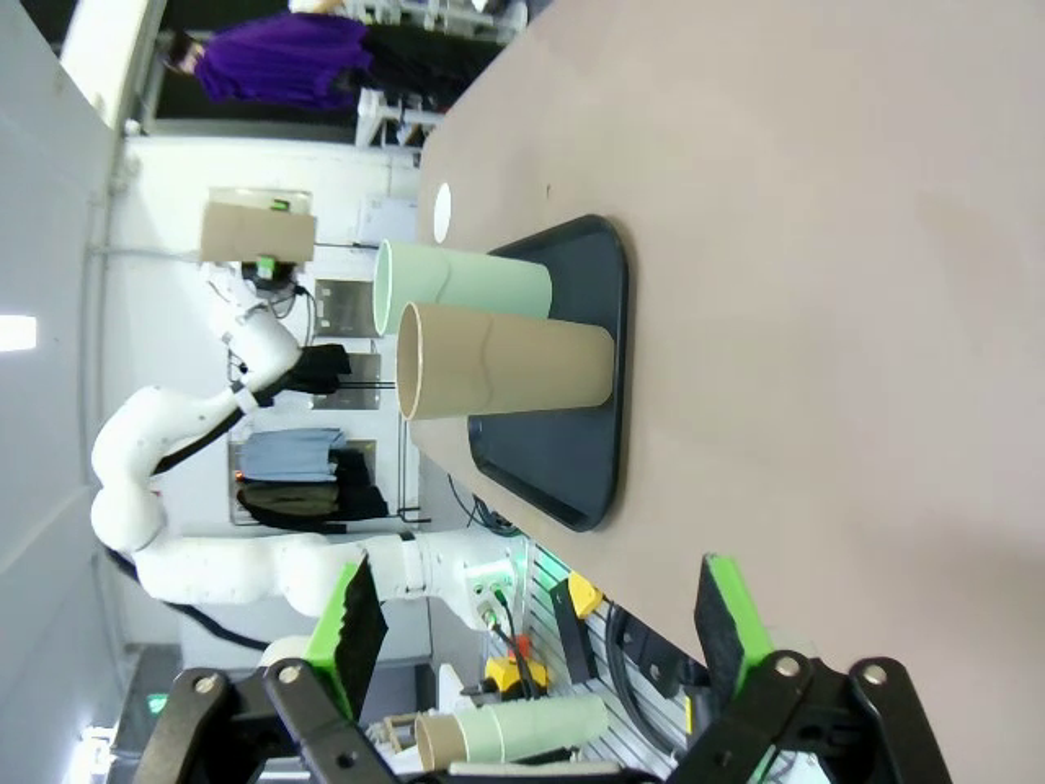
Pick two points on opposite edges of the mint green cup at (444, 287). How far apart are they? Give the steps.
Real size ≈ 17.0 cm
Endpoints: (373, 287), (551, 287)
Size in pixels = 551 - 373 = 178 px
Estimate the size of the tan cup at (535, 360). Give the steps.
Real size ≈ 16.8 cm
Endpoints: (397, 360), (614, 360)
Size in pixels = 614 - 397 = 217 px
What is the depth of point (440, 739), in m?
0.638
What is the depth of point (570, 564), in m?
0.525
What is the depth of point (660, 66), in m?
0.389
